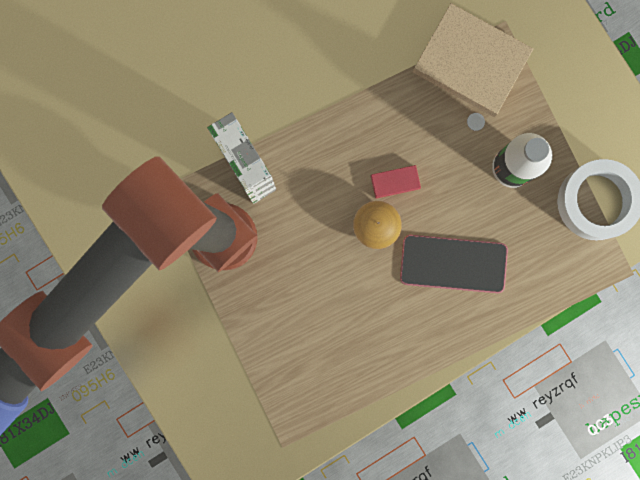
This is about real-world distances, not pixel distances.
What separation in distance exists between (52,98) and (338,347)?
1.767 feet

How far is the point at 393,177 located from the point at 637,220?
1.115 ft

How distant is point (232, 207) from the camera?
5.183ft

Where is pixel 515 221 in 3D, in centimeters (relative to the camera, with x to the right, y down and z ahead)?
(27.6, -2.6, 161.5)

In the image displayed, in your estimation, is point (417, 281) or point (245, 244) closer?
point (245, 244)

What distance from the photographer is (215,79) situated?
1.627 metres

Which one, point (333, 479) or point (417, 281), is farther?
point (333, 479)

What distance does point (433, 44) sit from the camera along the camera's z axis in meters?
1.598

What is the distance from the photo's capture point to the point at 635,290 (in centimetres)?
233.9

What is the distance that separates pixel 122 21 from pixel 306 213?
0.381 m

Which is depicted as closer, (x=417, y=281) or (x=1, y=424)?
(x=1, y=424)

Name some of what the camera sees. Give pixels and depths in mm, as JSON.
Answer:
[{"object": "bottle", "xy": [522, 160], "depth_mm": 1466}, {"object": "box", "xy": [472, 60], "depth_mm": 1597}]

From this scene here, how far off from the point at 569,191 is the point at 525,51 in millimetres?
207

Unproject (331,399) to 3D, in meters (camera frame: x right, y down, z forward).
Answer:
(0.016, 0.223, 1.599)

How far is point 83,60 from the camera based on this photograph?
1.629m

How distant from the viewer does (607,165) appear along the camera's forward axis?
1.571 m

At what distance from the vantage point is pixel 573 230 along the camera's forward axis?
5.251 feet

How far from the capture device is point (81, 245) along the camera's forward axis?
5.293 ft
